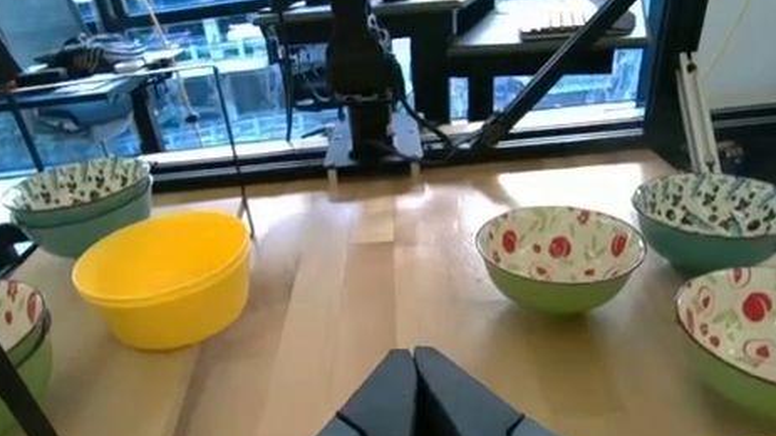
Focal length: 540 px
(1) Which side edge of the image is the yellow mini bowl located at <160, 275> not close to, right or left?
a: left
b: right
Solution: b: right
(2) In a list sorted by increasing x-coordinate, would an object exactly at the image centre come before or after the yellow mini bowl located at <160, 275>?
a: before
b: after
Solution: b: after
